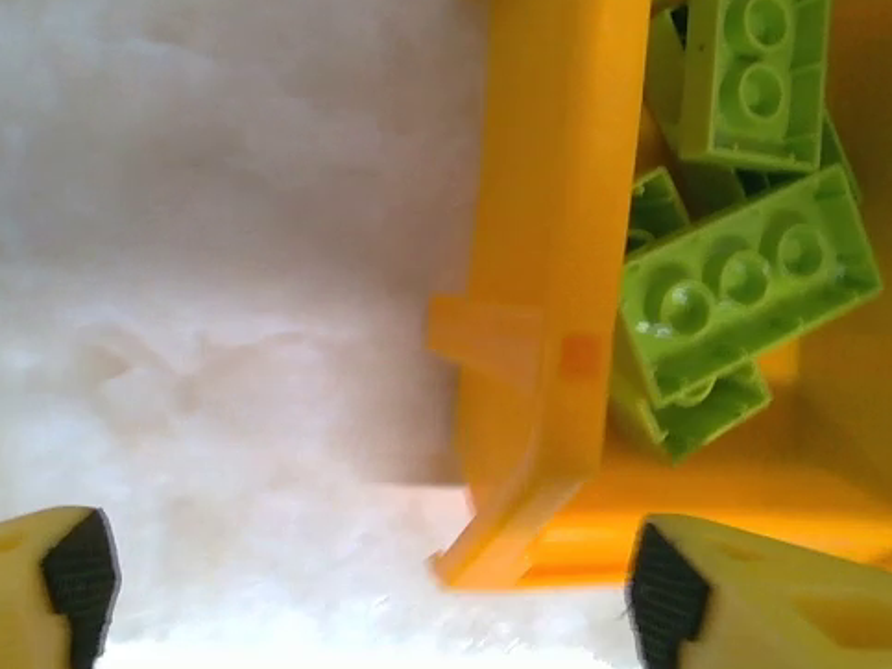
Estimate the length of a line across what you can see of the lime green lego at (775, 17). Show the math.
Actual span: about 3.2 cm
Opposite edges: (690, 11), (828, 21)
Apparent span = sqrt((828 - 690)^2 + (21 - 11)^2) = 138 px
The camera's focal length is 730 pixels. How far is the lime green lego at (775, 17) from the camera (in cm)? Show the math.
Depth = focal length * actual span / apparent span = 730 * 3.2 / 138 = 16.9 cm
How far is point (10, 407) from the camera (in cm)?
16.7
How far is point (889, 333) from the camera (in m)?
0.177
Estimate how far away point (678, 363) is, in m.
0.161
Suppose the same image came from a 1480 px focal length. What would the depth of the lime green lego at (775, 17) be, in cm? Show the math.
Depth = focal length * actual span / apparent span = 1480 * 3.2 / 138 = 34.3 cm
